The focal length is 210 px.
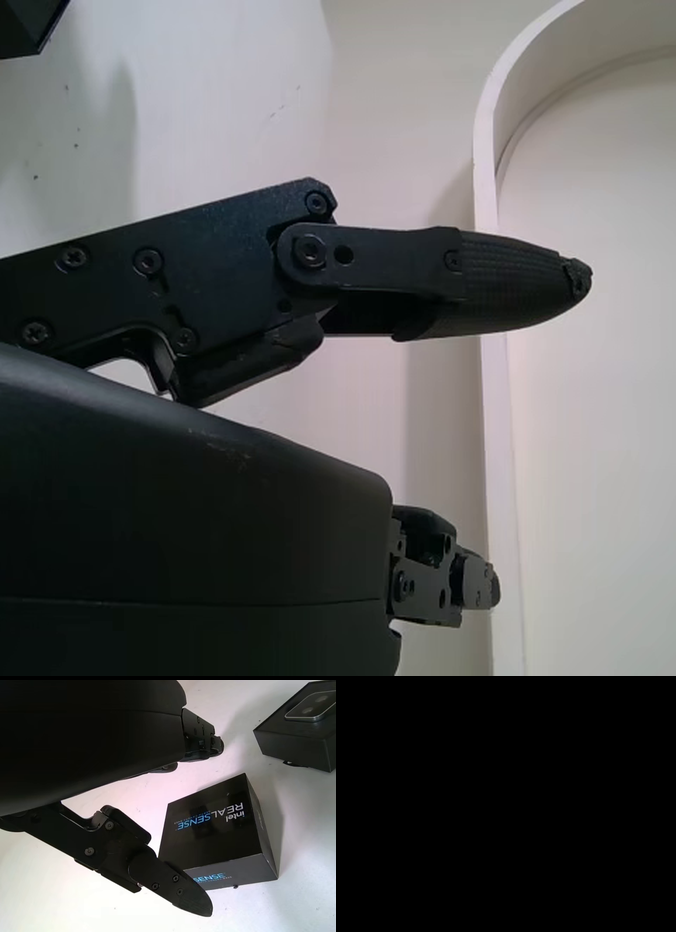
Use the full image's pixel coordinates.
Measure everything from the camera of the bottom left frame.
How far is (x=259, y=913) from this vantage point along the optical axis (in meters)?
0.14

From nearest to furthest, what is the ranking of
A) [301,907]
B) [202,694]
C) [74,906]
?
[301,907]
[74,906]
[202,694]

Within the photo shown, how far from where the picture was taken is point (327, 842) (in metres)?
0.15

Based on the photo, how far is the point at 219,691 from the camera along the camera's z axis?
1.160ft

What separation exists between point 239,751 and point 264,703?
0.09 meters

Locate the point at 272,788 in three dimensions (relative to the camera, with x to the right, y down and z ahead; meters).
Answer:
(0.101, -0.015, 0.199)

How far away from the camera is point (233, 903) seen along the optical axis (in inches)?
6.23

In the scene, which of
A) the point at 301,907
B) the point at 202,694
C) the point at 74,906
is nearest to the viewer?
the point at 301,907

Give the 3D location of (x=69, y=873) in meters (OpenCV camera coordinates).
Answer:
(-0.144, 0.102, 0.298)

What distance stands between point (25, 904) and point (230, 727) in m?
0.41

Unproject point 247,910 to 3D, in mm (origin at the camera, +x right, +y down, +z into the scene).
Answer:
(59, 78, 150)

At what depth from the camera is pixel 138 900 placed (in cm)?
20.8

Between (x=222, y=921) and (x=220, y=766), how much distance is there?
0.562 feet

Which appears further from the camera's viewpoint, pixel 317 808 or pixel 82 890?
pixel 82 890

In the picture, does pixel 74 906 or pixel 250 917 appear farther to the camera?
pixel 74 906

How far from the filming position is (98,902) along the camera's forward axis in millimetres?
237

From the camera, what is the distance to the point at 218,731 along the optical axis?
29.7 cm

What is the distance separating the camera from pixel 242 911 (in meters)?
0.15

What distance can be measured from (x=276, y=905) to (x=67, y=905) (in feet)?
0.81

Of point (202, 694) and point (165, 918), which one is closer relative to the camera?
point (165, 918)

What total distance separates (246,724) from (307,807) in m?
0.15

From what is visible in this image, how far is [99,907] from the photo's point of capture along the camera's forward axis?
9.15 inches

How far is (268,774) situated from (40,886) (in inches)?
14.20
